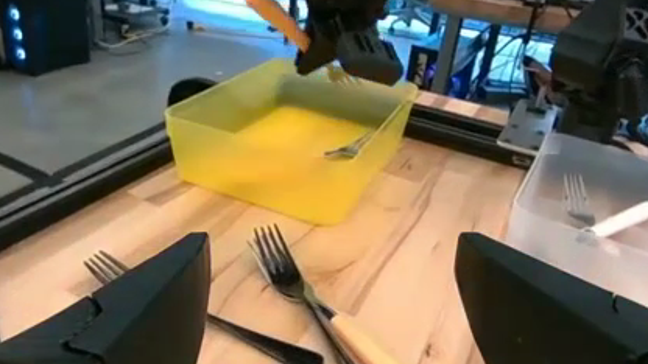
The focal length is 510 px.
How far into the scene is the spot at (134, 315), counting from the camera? 2.7 inches
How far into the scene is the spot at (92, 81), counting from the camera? 114.9 inches
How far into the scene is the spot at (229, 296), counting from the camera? 13.8 inches
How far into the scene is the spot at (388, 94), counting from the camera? 24.5 inches
